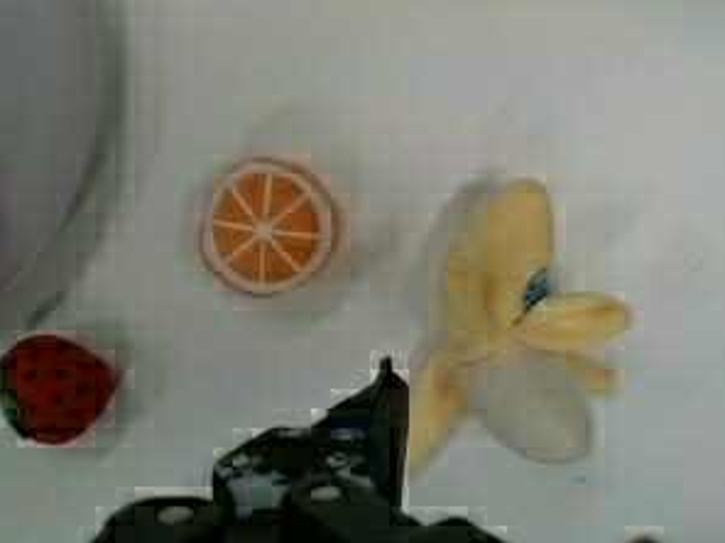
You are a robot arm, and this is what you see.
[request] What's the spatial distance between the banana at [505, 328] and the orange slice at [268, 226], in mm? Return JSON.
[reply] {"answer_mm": 102}
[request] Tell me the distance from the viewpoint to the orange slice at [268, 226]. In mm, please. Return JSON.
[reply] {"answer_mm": 303}
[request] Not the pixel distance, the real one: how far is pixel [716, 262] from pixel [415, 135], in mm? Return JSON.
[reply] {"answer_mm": 137}
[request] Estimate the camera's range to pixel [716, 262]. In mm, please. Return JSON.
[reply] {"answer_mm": 302}
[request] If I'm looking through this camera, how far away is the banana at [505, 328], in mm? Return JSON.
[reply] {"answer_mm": 293}
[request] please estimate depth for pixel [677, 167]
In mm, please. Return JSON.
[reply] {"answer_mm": 306}
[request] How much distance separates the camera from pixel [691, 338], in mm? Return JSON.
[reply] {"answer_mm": 300}
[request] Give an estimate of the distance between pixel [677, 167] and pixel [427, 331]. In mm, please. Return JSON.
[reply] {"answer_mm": 125}
